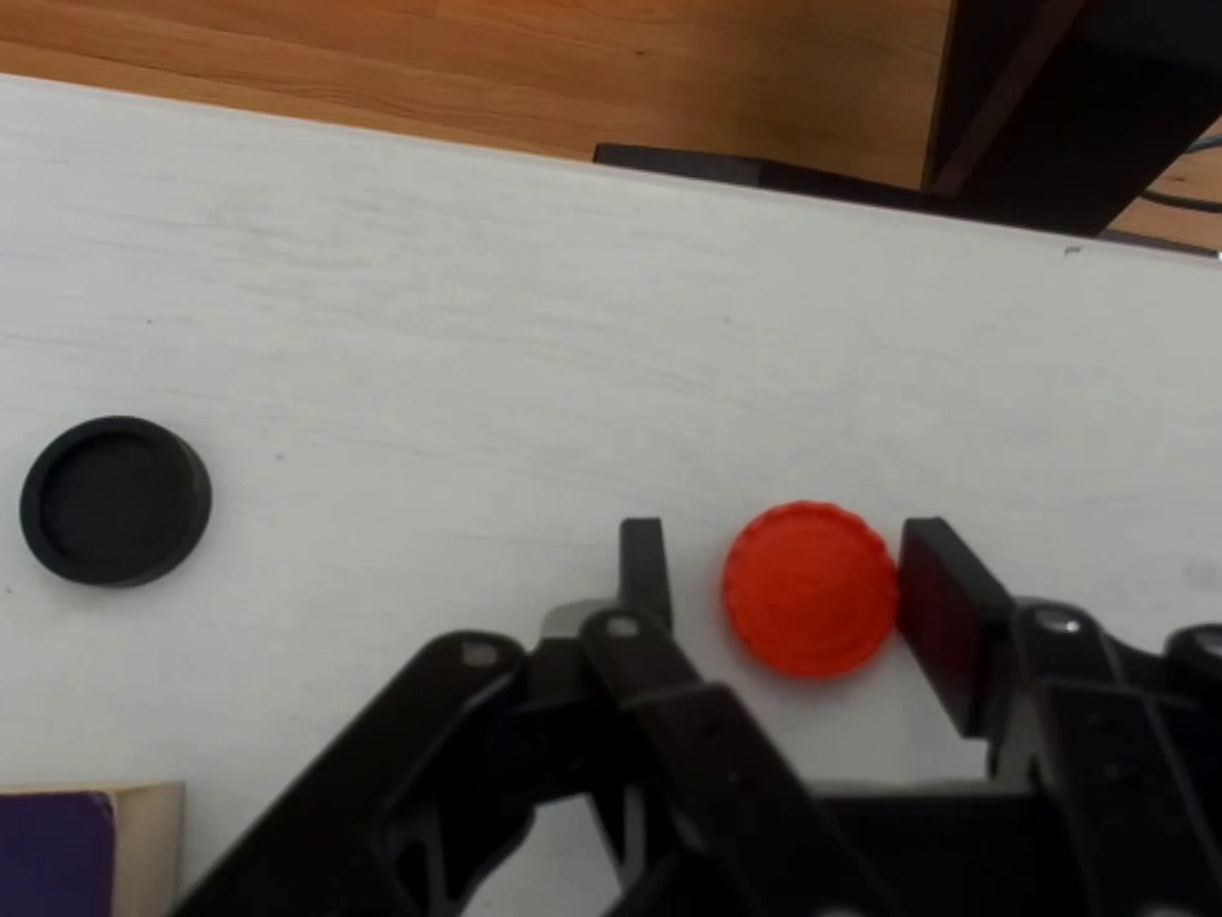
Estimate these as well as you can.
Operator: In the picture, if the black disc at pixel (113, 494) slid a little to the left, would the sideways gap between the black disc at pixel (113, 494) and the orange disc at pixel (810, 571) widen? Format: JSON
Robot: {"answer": "yes"}
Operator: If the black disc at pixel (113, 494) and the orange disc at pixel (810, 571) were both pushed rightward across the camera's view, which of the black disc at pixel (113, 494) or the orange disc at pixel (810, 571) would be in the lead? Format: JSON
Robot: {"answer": "the orange disc"}
